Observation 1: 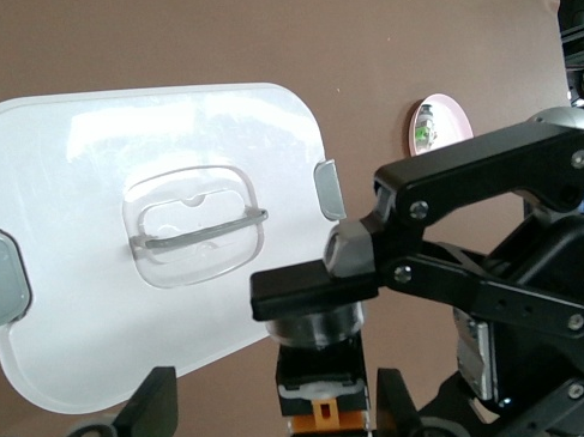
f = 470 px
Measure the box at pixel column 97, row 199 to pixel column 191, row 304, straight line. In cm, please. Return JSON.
{"answer_cm": 11.4}
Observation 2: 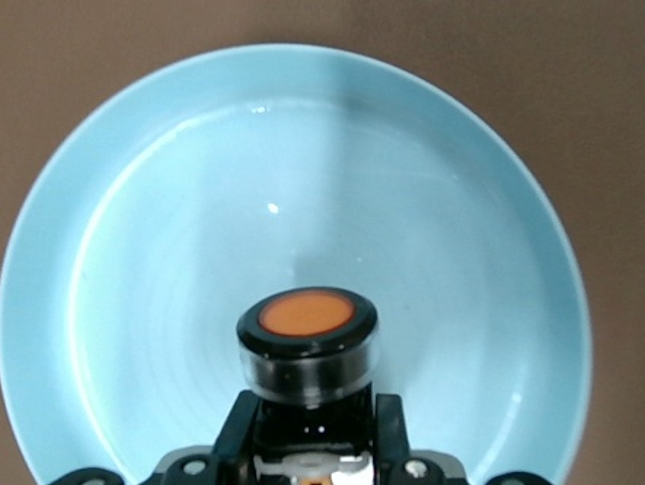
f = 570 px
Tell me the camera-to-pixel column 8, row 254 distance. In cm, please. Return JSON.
{"answer_cm": 18.8}
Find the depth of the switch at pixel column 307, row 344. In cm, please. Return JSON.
{"answer_cm": 12.9}
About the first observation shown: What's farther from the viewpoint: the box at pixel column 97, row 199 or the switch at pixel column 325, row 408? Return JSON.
{"answer": "box"}
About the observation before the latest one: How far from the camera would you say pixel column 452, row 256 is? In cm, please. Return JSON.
{"answer_cm": 15.1}
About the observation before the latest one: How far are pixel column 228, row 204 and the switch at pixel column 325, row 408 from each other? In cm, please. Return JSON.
{"answer_cm": 28.7}
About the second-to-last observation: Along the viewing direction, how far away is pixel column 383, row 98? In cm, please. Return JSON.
{"answer_cm": 77.8}
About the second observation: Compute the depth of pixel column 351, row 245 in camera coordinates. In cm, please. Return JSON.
{"answer_cm": 18.3}
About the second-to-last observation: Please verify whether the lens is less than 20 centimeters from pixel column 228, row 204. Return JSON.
{"answer": false}
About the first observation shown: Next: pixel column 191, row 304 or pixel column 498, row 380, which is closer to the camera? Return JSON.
{"answer": "pixel column 498, row 380"}
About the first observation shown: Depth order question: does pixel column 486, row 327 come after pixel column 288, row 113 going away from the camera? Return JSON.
{"answer": false}
